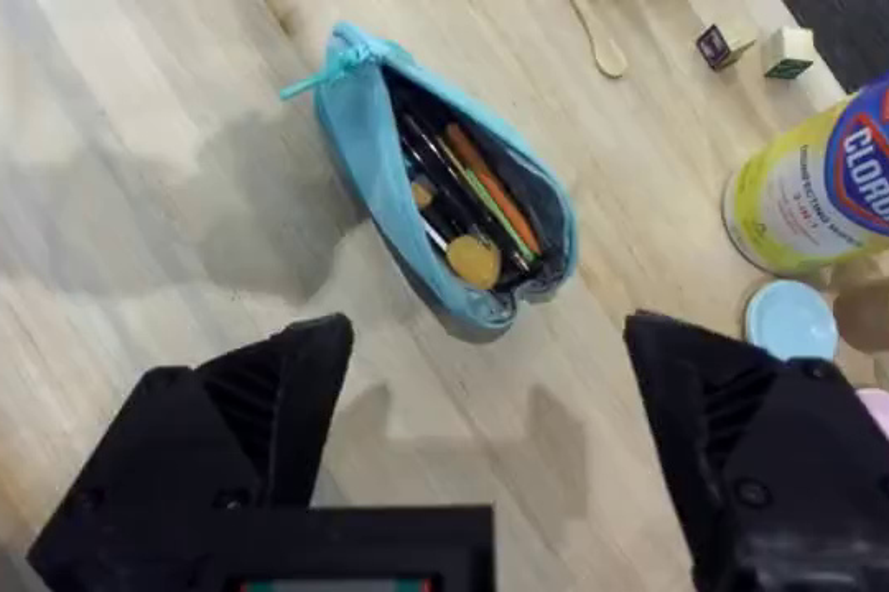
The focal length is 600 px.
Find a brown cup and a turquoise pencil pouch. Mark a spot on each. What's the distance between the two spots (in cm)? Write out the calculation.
Brown cup: at (870, 303), depth ≈ 47.3 cm
Turquoise pencil pouch: at (376, 91), depth ≈ 35.9 cm
Gap in the image plane ≈ 38.9 cm
Depth gap = 47.3 - 35.9 = 11.4 cm
Straight-line distance = sqrt(gap in the image plane^2 + depth gap^2) = sqrt(38.9^2 + 11.4^2) = 40.5 cm
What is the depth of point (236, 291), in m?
0.416
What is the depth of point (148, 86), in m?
0.427
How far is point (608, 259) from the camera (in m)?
0.474
